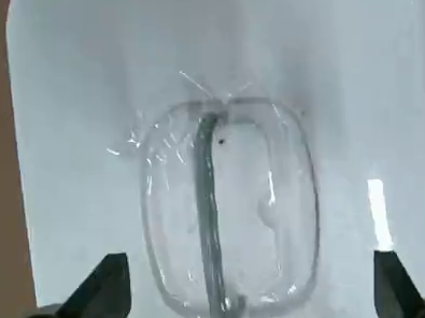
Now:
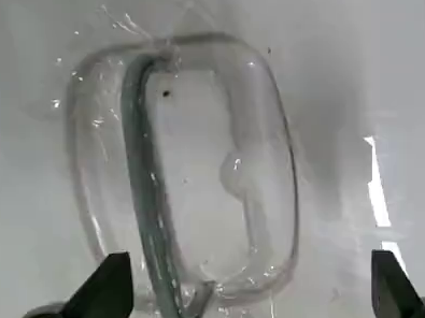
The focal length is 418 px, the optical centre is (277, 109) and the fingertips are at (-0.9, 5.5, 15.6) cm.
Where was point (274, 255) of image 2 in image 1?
[297, 277]
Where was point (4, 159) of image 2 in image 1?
[89, 186]
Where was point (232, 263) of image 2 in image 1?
[263, 282]
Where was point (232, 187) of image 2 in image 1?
[267, 219]
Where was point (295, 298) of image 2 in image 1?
[311, 314]
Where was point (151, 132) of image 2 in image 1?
[213, 172]
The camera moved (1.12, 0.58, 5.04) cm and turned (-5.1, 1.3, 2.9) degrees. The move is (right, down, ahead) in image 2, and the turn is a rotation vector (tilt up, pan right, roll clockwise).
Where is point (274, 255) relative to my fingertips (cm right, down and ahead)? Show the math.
In image 1: (297, 277)
Lens distortion: small
Without the rotation = (297, 277) rotated by (5.1, -1.3, -2.9) degrees = (294, 234)
Shift in y = 234 - 255 = -21 px
Pixels from centre = 234 - 109 = 125 px
Depth = (focal length * move down - pixels from centre * move ahead) / shift = (418 * 0.58 - 125 * 5.04) / (-21) = (242.44 - 630) / (-21) = -387.56 / (-21) = 18.5 cm
Right of the camera = (x - centre x) * depth / focal length = (274 - 277) * 18.5 / 418 = -0.1 cm
Down from the camera = (y - centre y) * depth / focal length = (255 - 109) * 18.5 / 418 = 6.5 cm
From the fingertips = (right, down, depth) - fingertips = (-0.1, 6.5, 18.5) - (-0.9, 5.5, 15.6) = (0.8, 1.0, 2.9) cm
If I closed now, would that point be between the fingertips? no
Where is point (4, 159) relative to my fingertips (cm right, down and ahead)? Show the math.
In image 1: (89, 186)
Lens distortion: small
Without the rotation = (89, 186) rotated by (5.1, -1.3, -2.9) degrees = (83, 158)
Shift in x = 83 - 4 = 79 px
Pixels from centre = 83 - 277 = -194 px
Depth = (focal length * move right - pixels from centre * move ahead) / shift = (418 * 1.12 - (-194) * 5.04) / 79 = (468.16 - (-977.76)) / 79 = 1445.92 / 79 = 18.3 cm
Right of the camera ≈ -12.1 cm
Down from the camera ≈ 2.2 cm
From the fingertips = (right, down, depth) - fingertips = (-12.1, 2.2, 18.3) - (-0.9, 5.5, 15.6) = (-11.2, -3.3, 2.7) cm
If I closed now, would that point be between the fingertips? no
